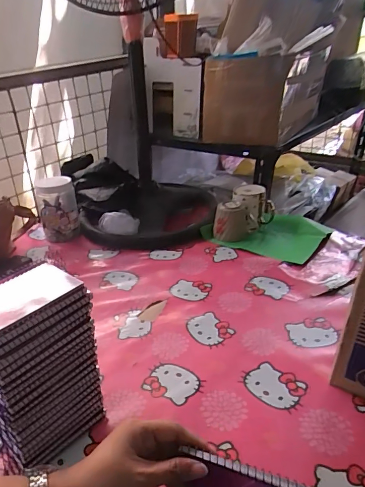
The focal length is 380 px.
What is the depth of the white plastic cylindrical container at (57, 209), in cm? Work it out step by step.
Opposite edges: (52, 177), (63, 242)
Real size ≈ 18.3 cm
Apparent size = √((63 - 52)² + (242 - 177)²) = 66 px
Distance from the camera = focal length · real size / apparent size = 380 · 18.3 / 66 = 105.4 cm
